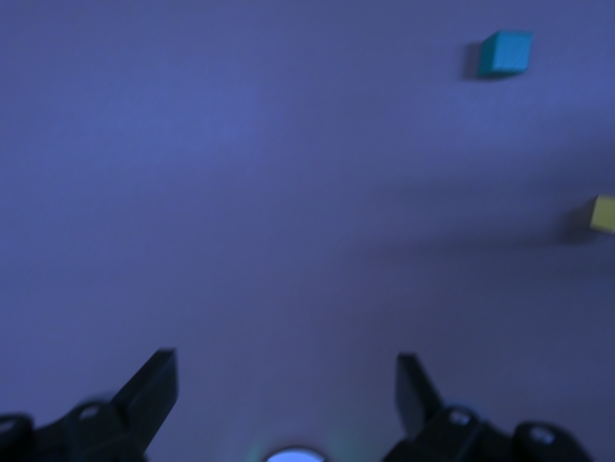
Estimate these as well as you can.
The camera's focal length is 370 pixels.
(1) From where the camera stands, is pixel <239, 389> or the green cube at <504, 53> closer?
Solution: the green cube at <504, 53>
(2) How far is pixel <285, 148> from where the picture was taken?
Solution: 59 cm
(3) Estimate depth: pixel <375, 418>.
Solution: 69 cm
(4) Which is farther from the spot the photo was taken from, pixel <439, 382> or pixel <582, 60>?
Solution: pixel <439, 382>
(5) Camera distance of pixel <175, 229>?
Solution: 62 cm
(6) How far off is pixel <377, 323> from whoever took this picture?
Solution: 65 cm
